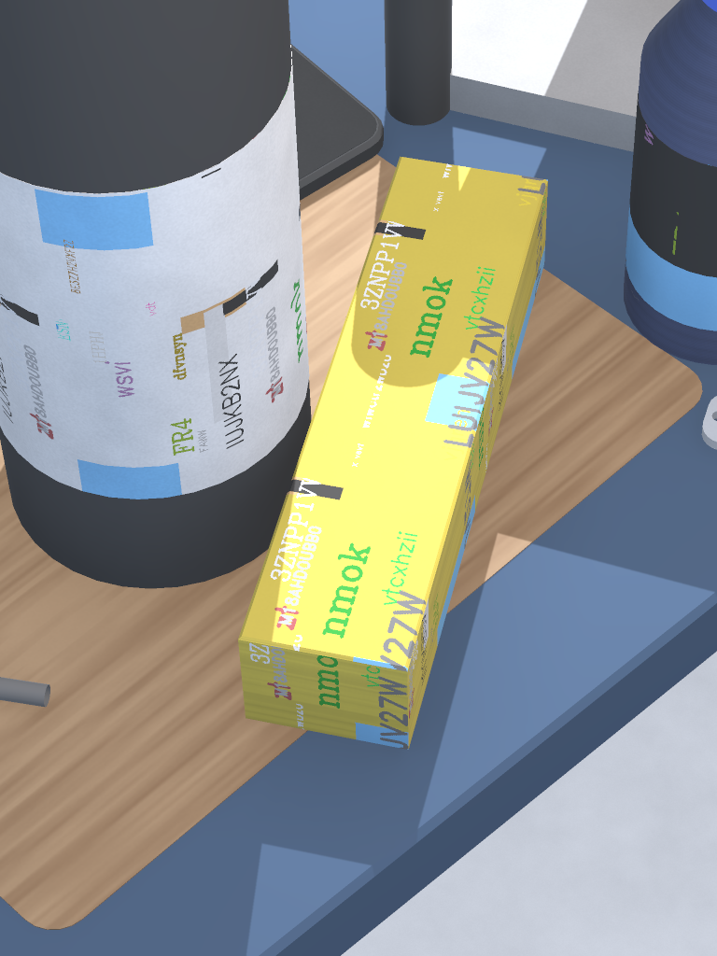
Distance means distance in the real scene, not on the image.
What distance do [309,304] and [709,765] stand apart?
0.926 m

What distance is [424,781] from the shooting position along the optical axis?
733 mm

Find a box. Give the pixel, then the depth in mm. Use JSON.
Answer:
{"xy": [396, 456], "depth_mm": 753}

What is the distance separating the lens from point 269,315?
0.714 m

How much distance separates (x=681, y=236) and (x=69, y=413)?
18.6 centimetres

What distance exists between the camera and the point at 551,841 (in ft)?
5.499

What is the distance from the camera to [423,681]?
2.437ft

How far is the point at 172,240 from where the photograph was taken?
670 mm

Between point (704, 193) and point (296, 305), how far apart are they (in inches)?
4.83

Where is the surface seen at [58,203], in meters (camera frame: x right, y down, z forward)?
(-0.071, -0.065, 0.658)

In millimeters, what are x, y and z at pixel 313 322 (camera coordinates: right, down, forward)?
(-14, -47, 836)

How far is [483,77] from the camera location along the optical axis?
880 mm

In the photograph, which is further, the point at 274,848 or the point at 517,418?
the point at 517,418

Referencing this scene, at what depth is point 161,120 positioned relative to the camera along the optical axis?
2.098 feet

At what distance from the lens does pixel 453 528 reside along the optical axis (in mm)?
748

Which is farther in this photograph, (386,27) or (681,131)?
(386,27)

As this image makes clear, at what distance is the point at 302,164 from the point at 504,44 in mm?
79

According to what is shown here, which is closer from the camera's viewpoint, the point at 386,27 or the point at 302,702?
the point at 302,702
